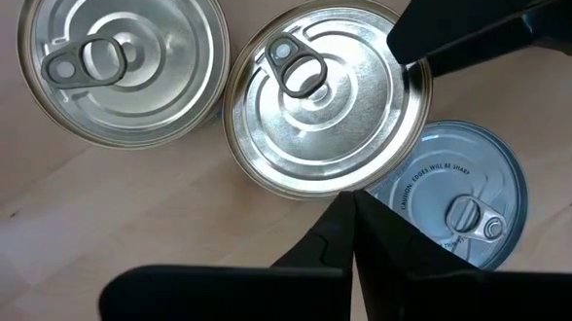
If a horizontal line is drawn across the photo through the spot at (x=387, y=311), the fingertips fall above it.
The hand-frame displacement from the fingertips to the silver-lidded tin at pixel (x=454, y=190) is 65 mm right, 22 mm down and 53 mm forward.
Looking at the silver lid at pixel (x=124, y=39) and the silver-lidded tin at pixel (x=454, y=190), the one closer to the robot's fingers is the silver-lidded tin.
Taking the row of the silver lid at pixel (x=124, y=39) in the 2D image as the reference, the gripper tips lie below it.
